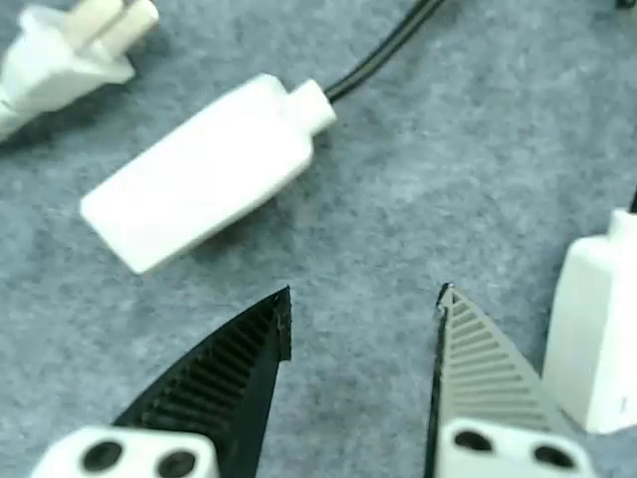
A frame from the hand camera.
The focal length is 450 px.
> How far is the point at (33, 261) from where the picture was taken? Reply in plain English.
It's about 130 millimetres away.
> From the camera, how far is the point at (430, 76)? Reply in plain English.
Roughly 107 millimetres.
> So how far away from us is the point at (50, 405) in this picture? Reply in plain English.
150 millimetres.
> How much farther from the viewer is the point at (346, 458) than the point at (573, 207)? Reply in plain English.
It's 35 millimetres deeper.
